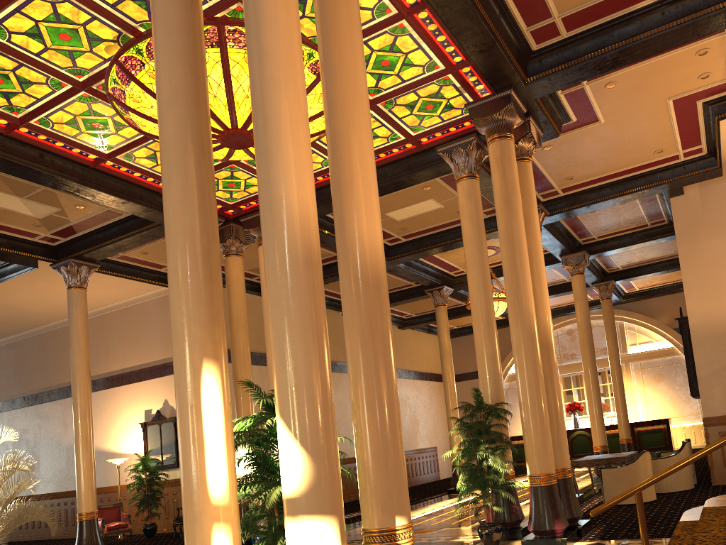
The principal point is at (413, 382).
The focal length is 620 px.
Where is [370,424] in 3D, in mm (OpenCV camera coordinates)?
(-281, 293, 4274)

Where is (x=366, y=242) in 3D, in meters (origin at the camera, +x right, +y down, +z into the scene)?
(-0.34, -1.00, 4.41)

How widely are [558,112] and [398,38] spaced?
310 centimetres

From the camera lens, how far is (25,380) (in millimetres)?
18891

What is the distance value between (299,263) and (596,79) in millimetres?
6825

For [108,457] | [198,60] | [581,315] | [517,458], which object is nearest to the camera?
[198,60]

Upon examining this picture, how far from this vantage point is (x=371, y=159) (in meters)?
4.56

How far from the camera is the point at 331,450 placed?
3.60 meters

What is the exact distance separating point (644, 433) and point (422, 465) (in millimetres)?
8012

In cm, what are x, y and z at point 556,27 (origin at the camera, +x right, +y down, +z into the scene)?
(167, -424, 737)

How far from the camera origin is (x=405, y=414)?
75.2 feet

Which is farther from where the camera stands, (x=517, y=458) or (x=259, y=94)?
(x=517, y=458)

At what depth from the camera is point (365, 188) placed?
4.47 m

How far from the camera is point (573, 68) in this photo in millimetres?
7725

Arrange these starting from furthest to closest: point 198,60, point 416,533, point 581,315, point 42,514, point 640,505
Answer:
point 581,315 > point 416,533 > point 42,514 > point 640,505 > point 198,60

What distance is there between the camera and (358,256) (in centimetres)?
440

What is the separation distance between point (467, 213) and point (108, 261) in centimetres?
841

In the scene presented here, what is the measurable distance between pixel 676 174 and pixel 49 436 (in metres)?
17.8

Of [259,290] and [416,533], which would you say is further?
[259,290]

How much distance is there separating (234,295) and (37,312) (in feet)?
29.9

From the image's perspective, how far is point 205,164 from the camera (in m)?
4.20

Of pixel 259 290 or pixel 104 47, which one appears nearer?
pixel 104 47

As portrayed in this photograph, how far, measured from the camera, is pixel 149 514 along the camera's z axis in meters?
14.7
